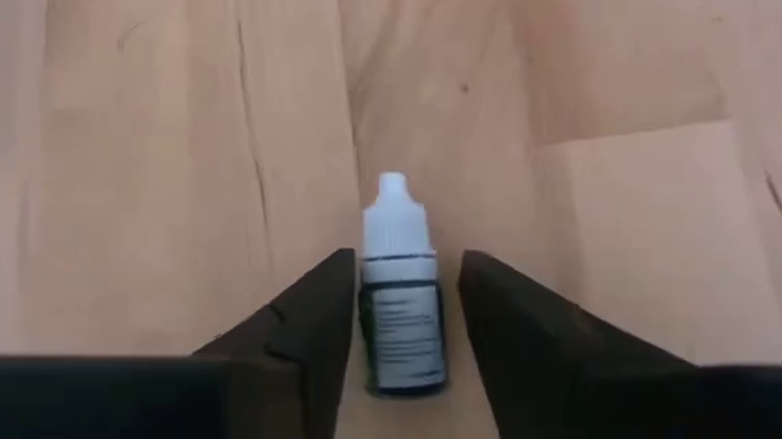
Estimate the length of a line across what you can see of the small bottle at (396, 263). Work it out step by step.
True size ≈ 5.2 cm
Opposite edges: (390, 173), (407, 396)
Apparent size = √((407 − 390)² + (396 − 173)²) = 224 px
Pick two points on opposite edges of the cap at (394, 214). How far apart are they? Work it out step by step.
True size ≈ 1.5 cm
Opposite edges: (364, 216), (425, 213)
Apparent size = √((425 − 364)² + (216 − 213)²) = 61 px
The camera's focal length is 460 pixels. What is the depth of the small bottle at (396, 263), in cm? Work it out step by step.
Distance = focal length × true size ÷ apparent size = 460 × 5.2 ÷ 224 = 10.7 cm
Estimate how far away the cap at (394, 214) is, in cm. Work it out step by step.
Distance = focal length × true size ÷ apparent size = 460 × 1.5 ÷ 61 = 11.3 cm
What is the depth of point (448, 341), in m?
0.111
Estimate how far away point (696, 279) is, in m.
0.106
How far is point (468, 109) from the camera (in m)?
0.120
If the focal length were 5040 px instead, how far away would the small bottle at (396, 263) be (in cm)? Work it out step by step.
Distance = focal length × true size ÷ apparent size = 5040 × 5.2 ÷ 224 = 117.0 cm
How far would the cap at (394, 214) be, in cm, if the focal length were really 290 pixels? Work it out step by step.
Distance = focal length × true size ÷ apparent size = 290 × 1.5 ÷ 61 = 7.1 cm
